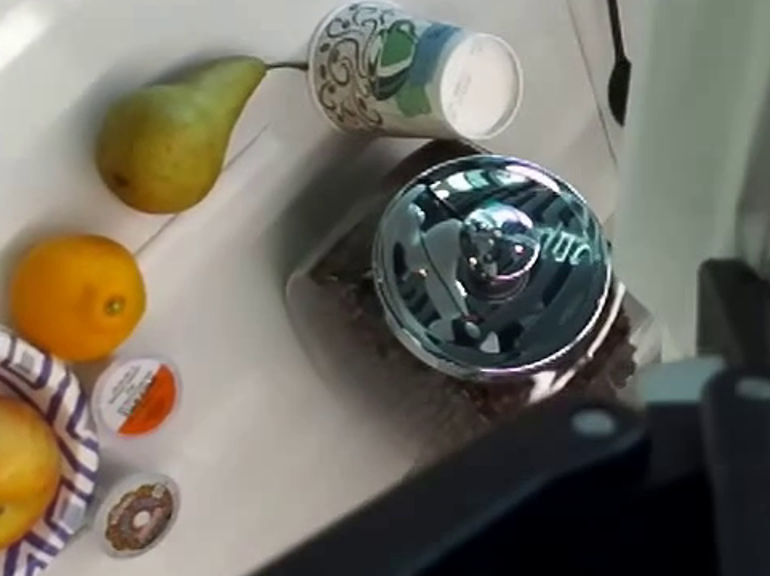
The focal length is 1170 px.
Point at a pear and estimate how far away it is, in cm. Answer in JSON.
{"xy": [165, 149], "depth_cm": 60.2}
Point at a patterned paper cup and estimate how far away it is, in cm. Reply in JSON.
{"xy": [383, 71], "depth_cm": 67.3}
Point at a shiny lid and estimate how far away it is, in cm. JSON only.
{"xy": [490, 263], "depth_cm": 62.3}
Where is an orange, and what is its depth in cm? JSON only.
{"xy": [77, 298], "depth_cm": 59.0}
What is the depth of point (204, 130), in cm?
61.8
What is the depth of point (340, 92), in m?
0.699
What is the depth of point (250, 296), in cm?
70.8
